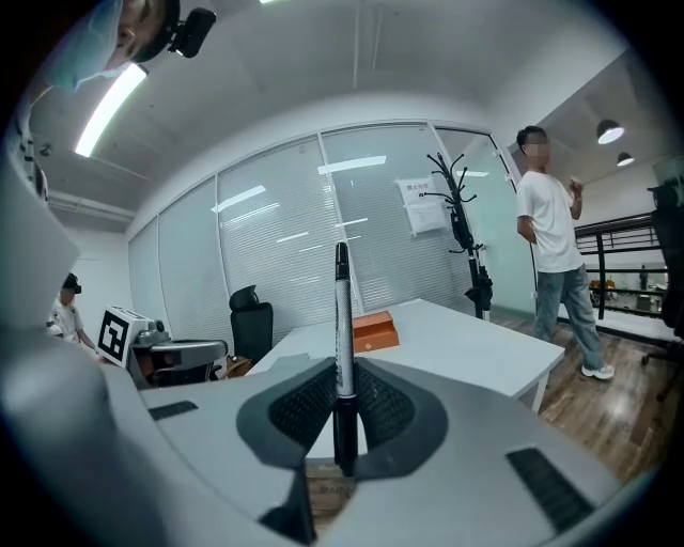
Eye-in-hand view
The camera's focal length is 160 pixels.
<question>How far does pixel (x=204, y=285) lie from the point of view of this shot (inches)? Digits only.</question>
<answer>49.2</answer>
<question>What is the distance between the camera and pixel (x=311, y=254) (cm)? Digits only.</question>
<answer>123.0</answer>
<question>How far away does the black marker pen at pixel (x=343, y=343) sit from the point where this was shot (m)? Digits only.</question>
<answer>0.099</answer>
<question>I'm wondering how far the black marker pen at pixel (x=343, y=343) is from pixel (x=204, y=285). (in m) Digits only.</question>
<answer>1.760</answer>
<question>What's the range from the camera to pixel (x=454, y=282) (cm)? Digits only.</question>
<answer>119.3</answer>
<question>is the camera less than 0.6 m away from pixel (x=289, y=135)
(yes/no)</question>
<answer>No.</answer>
